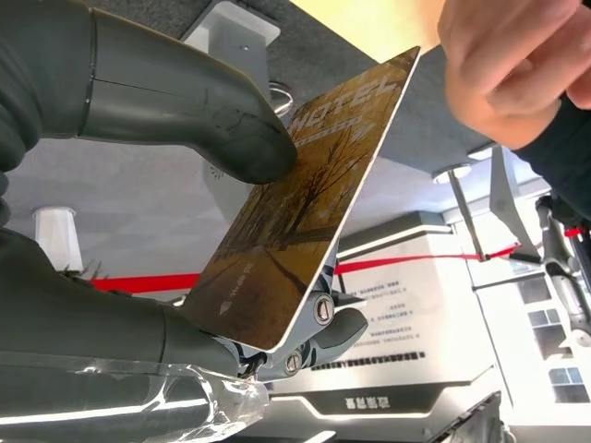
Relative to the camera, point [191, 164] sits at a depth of 2.37 metres.
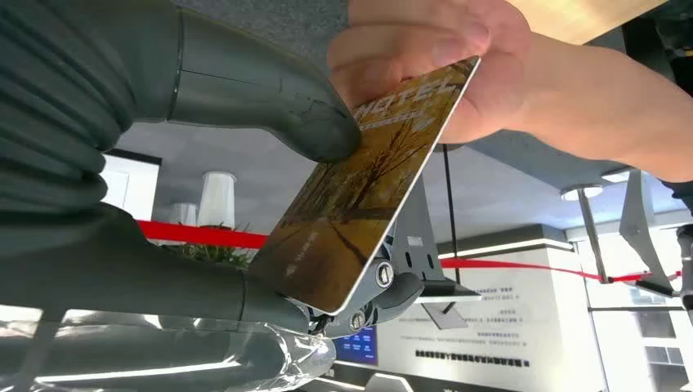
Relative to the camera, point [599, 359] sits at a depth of 4.52 metres.
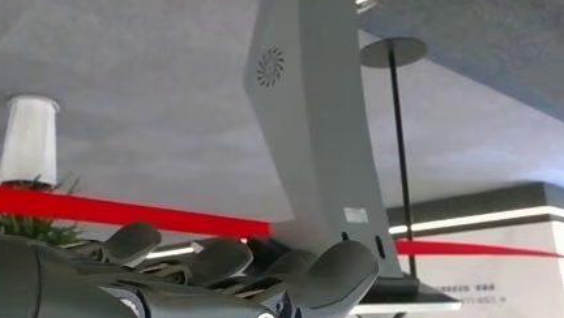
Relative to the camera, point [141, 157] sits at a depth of 3.58 metres.
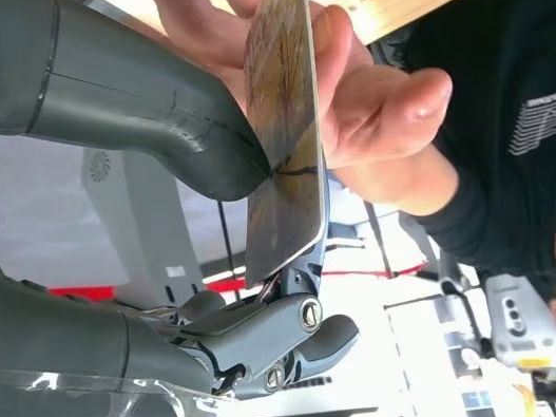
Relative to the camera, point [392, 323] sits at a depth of 5.76 metres.
